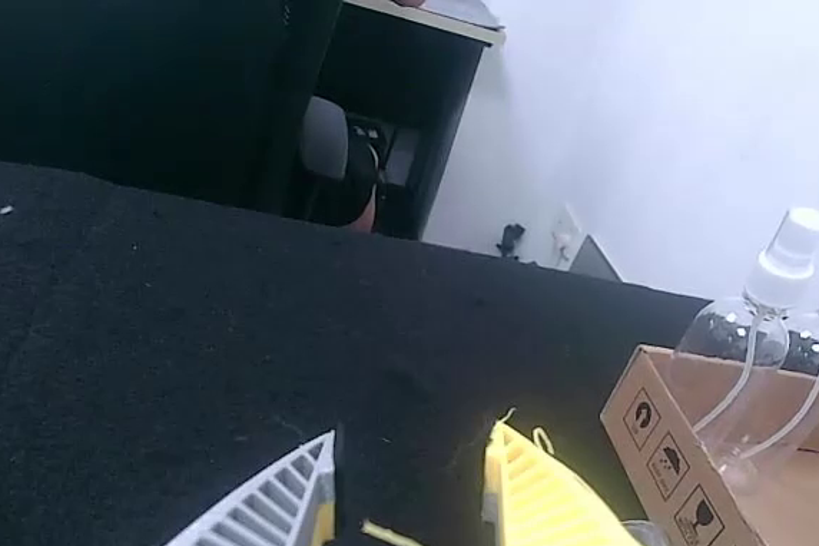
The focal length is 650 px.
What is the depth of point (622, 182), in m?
1.468
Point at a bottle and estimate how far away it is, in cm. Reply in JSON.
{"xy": [740, 330], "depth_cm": 34.3}
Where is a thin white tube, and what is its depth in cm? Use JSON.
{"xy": [719, 409], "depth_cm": 36.0}
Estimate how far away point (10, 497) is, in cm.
27.5
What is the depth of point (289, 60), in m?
0.662
